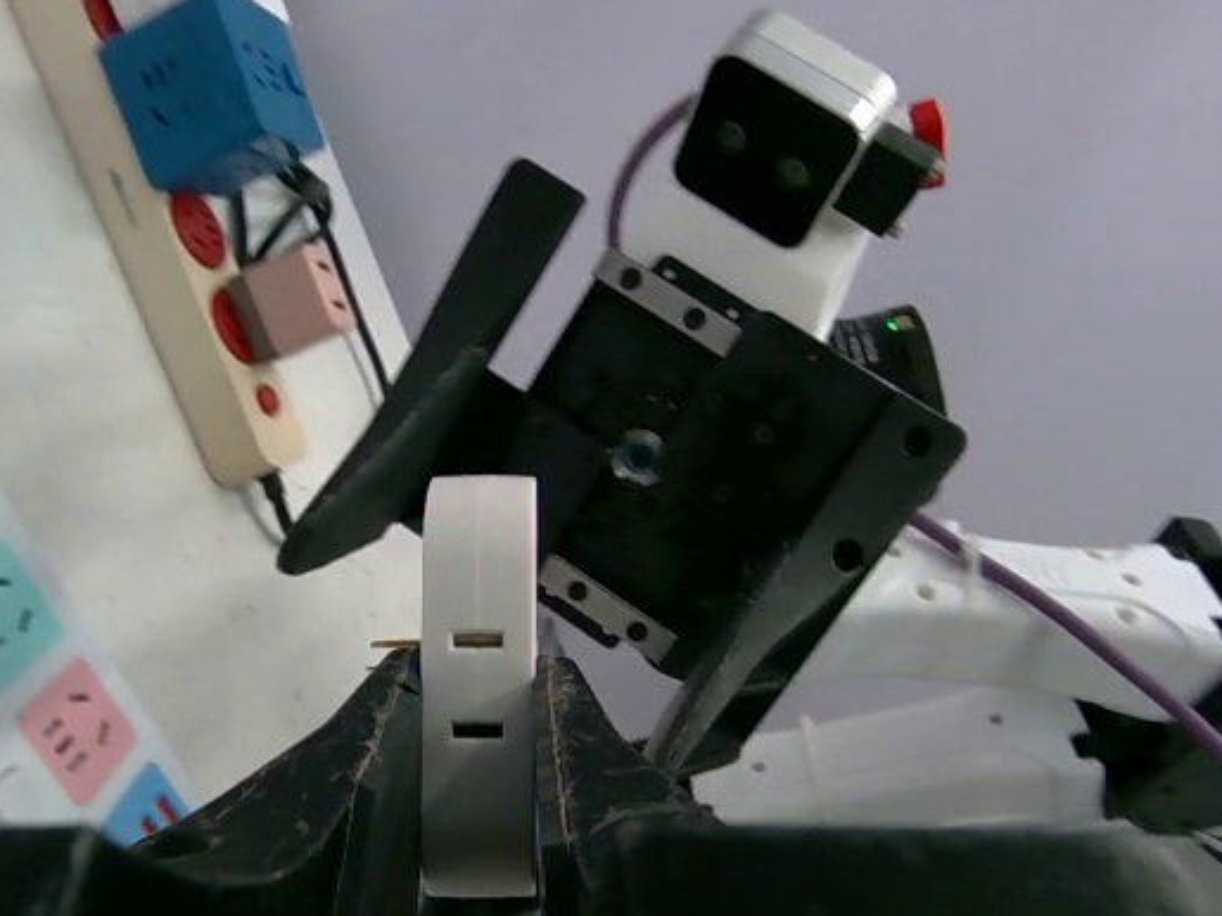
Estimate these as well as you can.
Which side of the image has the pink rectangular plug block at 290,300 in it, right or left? left
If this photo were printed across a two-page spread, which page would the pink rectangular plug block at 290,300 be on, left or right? left
